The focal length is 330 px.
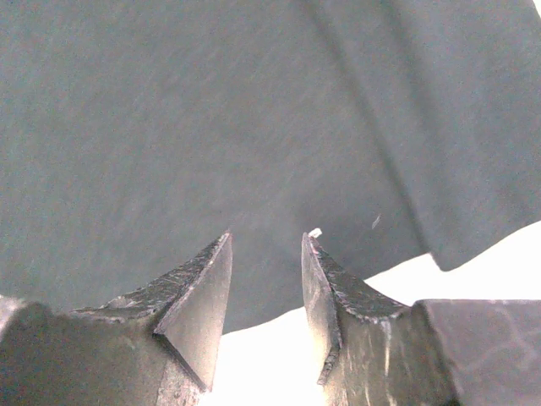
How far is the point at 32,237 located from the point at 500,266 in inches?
13.00

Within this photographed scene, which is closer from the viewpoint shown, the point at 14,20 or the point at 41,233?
the point at 14,20

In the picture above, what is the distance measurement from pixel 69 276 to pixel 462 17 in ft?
1.000

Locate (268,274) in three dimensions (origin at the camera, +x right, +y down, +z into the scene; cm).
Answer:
(-0.6, 5.2, 23.5)

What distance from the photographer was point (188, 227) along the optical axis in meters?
0.224

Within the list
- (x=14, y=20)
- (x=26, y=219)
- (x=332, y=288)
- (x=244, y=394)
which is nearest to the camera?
(x=332, y=288)

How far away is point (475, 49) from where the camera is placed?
200 millimetres

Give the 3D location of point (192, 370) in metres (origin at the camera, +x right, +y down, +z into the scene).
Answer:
(-0.021, 0.042, 0.083)

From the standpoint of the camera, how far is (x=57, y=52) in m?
0.193

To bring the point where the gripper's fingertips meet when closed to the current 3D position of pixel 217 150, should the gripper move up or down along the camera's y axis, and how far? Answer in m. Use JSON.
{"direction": "up", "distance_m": 0.050}

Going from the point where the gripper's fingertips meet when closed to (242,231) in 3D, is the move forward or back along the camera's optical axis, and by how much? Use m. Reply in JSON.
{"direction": "forward", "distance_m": 0.076}

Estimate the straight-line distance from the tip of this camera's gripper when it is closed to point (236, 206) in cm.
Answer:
7.7

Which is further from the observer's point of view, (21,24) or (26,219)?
(26,219)

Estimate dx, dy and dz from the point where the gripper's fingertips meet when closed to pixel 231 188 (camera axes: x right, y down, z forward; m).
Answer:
(-0.025, -0.027, 0.068)

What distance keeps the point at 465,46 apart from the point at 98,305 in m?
0.299

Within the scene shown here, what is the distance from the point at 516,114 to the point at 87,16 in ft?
0.879

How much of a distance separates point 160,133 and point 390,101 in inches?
5.70

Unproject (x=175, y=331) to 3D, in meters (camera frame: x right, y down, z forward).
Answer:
(-0.022, 0.027, 0.070)

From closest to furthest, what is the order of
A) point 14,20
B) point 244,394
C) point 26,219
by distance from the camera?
1. point 14,20
2. point 26,219
3. point 244,394

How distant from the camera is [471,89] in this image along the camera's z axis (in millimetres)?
206

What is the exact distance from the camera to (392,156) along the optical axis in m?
0.215

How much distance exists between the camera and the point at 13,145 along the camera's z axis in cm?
20.6

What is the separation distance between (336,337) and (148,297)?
0.047m

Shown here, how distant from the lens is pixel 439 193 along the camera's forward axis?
8.77 inches

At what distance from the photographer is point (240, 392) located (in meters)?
0.263

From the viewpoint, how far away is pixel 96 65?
195 mm

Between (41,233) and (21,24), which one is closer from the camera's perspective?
(21,24)
